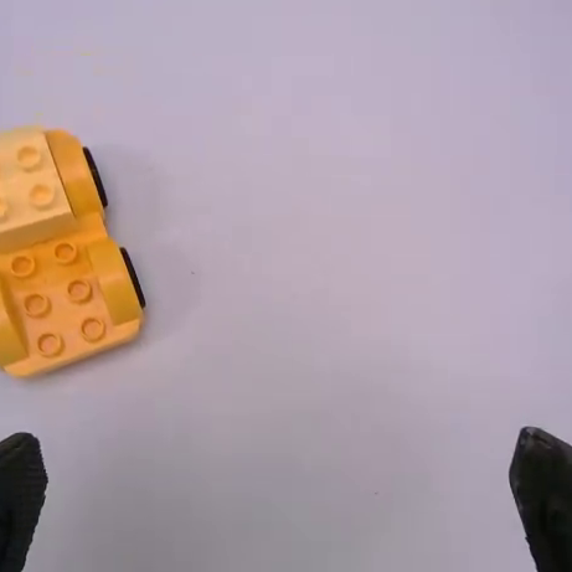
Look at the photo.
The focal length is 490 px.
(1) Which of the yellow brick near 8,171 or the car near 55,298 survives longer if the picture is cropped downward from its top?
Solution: The car.
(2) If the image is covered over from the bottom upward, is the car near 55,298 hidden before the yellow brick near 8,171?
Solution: Yes.
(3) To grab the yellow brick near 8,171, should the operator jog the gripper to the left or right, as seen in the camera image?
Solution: Left.
